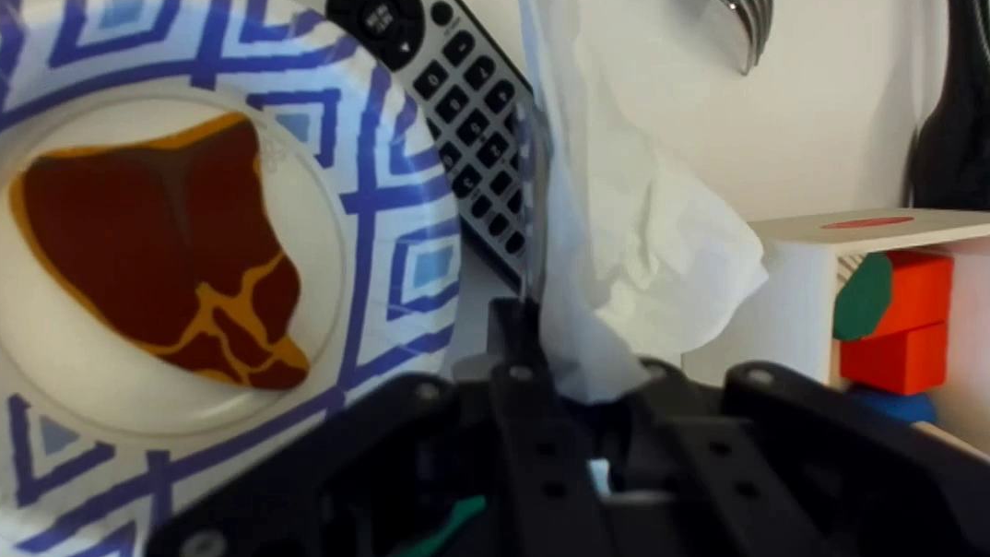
> If this photo were printed on thin paper and viewed through the back against a light, would the crumpled white tissue appear to the right or left of the toy steak? Format: JSON
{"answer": "left"}
> Someone meant to say 'the left one' of the toy steak and the crumpled white tissue, as the camera sees them, but said 'the right one' by mistake. Which did they intend, the crumpled white tissue or the toy steak? Format: JSON
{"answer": "the toy steak"}
